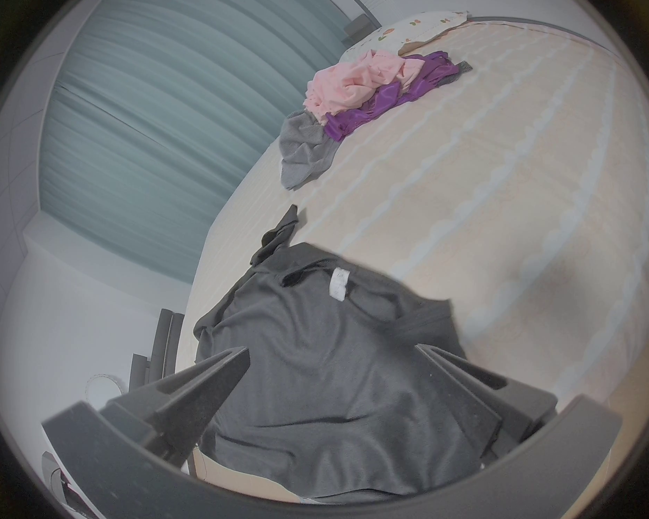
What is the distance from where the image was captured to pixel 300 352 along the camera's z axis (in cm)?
19.1

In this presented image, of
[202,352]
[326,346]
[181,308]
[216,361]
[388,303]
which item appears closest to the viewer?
[216,361]

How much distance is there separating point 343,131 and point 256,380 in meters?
0.482

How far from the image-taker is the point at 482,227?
0.118 m

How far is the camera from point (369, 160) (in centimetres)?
25.6

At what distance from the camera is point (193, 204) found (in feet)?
4.834

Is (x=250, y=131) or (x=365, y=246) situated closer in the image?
(x=365, y=246)

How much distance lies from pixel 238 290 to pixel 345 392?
31.1 cm

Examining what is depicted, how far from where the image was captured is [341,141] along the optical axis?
0.348m

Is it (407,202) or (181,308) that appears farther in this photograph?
(181,308)

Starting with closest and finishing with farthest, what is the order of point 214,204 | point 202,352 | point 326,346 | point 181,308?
point 326,346 < point 202,352 < point 214,204 < point 181,308

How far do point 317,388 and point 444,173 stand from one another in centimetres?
25.8

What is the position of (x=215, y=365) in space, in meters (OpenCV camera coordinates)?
(-0.049, 0.047, 0.066)

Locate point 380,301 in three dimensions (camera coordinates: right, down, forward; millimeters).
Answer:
(51, 38, 156)

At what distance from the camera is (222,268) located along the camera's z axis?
571mm

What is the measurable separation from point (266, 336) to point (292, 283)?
0.089 metres

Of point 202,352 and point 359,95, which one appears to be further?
point 202,352

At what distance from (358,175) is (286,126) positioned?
206 millimetres

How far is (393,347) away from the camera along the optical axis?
0.128 m

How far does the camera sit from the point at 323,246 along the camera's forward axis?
0.246 metres

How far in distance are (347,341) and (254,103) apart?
5.273ft

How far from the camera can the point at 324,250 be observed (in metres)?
0.220

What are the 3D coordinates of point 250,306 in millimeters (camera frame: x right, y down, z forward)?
(-135, 85, 310)
